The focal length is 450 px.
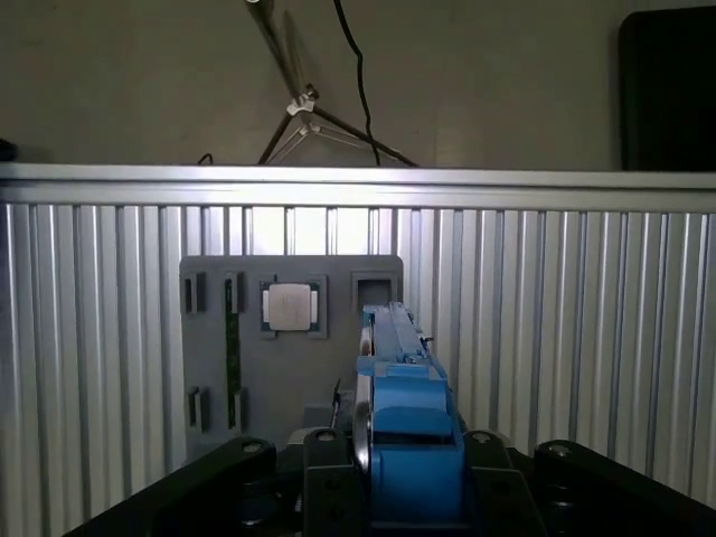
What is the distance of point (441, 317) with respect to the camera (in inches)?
16.51

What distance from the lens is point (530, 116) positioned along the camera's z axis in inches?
48.09

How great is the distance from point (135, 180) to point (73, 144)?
104.2 cm

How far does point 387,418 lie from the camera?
11.5 centimetres

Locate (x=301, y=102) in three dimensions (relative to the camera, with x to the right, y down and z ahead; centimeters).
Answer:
(-11.0, -34.1, 87.3)

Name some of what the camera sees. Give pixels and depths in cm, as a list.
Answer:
- disk (402, 437): 11.4 cm

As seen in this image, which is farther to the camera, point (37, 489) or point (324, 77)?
point (324, 77)

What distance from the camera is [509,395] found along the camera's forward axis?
42.6 centimetres

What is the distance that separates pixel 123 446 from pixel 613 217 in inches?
20.38

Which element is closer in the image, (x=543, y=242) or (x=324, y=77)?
(x=543, y=242)

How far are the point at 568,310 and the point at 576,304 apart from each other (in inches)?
0.47

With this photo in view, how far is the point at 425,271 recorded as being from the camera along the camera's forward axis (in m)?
0.42

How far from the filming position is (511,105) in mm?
1221

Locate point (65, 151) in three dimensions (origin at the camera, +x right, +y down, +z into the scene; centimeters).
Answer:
(-81.4, -34.4, 122.2)

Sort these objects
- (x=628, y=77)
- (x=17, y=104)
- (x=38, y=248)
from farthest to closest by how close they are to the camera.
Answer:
1. (x=17, y=104)
2. (x=628, y=77)
3. (x=38, y=248)

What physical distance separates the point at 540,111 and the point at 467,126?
0.693ft

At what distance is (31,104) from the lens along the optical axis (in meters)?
1.22

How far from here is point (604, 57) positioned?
1.22 meters
